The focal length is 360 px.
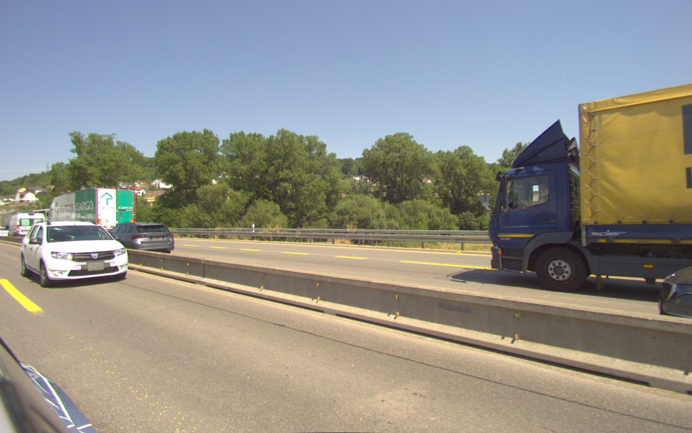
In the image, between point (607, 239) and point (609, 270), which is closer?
point (609, 270)

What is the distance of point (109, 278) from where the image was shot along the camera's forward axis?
30.0 ft

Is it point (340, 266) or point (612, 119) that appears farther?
point (340, 266)

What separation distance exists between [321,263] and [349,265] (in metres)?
1.04

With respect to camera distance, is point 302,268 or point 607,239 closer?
point 607,239

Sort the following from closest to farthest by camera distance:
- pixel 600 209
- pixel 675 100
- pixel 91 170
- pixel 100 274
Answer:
pixel 675 100
pixel 600 209
pixel 100 274
pixel 91 170

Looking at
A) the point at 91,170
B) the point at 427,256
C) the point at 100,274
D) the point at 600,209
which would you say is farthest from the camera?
the point at 91,170

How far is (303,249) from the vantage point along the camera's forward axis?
57.6ft

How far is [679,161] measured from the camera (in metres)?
5.93

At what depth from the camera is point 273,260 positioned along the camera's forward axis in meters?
12.9

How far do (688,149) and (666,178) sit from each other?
53 centimetres

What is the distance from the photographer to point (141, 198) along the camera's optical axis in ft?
92.0

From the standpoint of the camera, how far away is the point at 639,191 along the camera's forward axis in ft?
20.4

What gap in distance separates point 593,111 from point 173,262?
9.87m

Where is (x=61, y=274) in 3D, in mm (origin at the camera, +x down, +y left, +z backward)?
(1604, 7773, -9998)

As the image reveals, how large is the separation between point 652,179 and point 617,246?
55.1 inches

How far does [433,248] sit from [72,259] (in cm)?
1461

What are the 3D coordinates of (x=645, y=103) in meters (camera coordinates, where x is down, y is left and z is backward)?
(-1.89, -5.31, -6.26)

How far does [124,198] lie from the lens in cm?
2731

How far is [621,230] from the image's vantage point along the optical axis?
21.2 ft

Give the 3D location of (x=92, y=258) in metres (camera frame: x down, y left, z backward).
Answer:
(1.15, 6.74, -9.77)

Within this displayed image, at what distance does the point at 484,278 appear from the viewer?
8.42m

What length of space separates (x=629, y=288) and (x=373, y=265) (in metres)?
6.15
